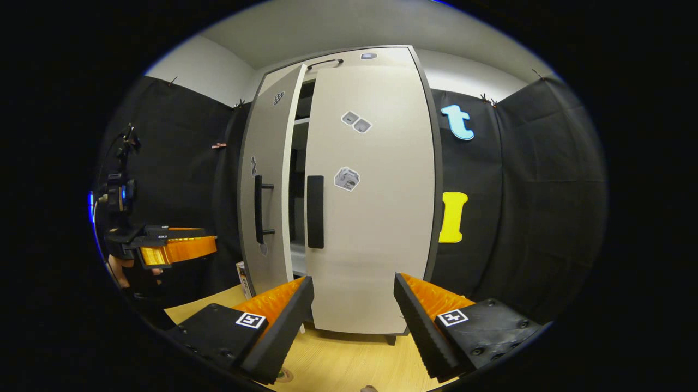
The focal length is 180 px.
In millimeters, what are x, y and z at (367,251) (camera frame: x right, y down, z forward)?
(32, 110, 314)

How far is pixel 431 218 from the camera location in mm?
290

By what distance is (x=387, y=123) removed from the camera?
29.7 centimetres

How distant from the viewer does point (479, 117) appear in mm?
722

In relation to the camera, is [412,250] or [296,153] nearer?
[412,250]

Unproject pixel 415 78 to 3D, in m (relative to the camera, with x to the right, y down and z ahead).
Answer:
(0.150, -0.318, 0.282)

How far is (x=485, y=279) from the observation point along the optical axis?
2.357ft

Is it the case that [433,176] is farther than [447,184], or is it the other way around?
[447,184]

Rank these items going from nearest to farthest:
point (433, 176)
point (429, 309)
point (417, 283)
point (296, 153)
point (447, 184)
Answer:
point (429, 309), point (417, 283), point (433, 176), point (296, 153), point (447, 184)

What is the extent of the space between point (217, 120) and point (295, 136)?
80.3cm

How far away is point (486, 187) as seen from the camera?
2.425 feet

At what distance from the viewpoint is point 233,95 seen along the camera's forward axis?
2.749 ft

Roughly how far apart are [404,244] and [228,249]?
1.042 metres

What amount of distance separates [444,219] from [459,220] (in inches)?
3.77

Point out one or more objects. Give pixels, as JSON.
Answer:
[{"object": "wooden tabletop", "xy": [338, 354]}]

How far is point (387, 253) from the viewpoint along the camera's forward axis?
30.7 cm

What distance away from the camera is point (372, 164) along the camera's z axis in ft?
0.998

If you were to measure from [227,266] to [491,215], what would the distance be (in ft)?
5.317
